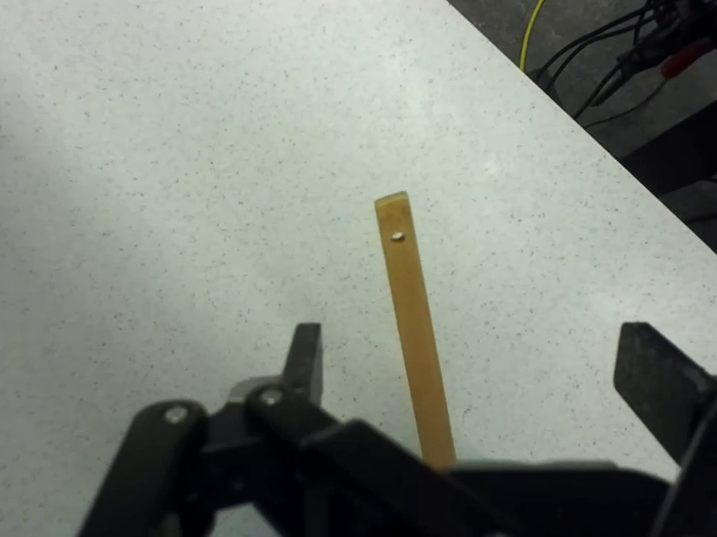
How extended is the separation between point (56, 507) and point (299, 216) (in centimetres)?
24.8

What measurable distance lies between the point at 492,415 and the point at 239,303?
0.177m

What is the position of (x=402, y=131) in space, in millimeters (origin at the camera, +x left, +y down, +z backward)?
(-29, -90, -358)

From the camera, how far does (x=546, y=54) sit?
125.3 cm

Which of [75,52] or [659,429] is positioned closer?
[659,429]

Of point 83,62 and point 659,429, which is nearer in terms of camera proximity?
point 659,429

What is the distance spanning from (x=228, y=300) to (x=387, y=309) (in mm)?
104

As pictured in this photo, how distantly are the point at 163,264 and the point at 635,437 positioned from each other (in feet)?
1.046

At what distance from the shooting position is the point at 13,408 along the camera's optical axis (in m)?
0.364

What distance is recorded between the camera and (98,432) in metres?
0.359

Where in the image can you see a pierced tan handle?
(411,314)

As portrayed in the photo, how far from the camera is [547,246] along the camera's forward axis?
34.8cm

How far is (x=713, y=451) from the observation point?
9.0 centimetres

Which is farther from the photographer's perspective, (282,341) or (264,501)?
(282,341)

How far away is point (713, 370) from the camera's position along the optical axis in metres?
0.335

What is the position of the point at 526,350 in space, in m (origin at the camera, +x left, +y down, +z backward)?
(-0.106, 0.052, -0.345)

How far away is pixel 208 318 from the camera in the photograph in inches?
14.14

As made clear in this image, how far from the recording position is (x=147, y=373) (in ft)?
1.180
